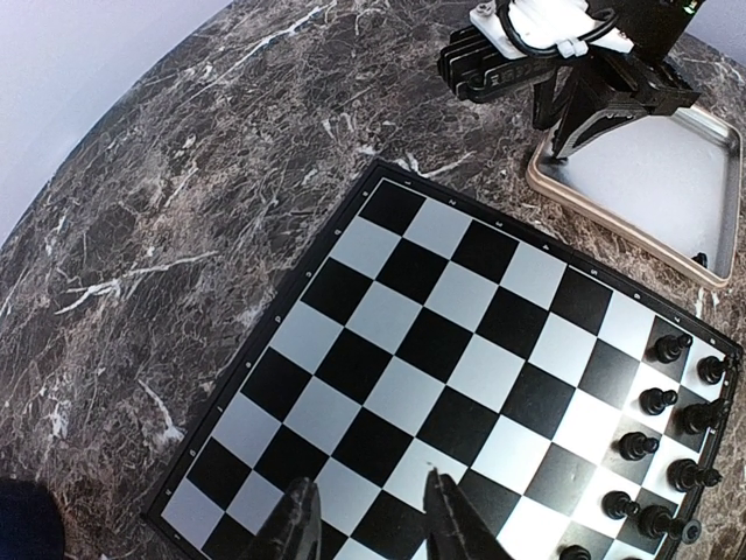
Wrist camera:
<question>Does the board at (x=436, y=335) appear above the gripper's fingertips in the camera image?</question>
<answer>yes</answer>
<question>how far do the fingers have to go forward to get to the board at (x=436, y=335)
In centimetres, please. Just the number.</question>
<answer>11.8</answer>
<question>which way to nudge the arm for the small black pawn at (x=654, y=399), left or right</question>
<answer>right</answer>
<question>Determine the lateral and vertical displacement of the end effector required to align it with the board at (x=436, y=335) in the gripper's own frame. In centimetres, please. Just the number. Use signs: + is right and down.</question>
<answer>[+3.6, +2.4]</answer>
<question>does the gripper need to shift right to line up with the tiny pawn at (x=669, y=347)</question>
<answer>yes</answer>
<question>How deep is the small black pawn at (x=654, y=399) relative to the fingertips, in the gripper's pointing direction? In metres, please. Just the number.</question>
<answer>0.067</answer>
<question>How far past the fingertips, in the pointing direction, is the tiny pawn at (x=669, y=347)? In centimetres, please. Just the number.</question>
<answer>8.5</answer>
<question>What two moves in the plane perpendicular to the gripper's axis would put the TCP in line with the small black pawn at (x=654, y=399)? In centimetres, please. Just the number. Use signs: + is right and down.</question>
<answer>[+15.4, +4.0]</answer>
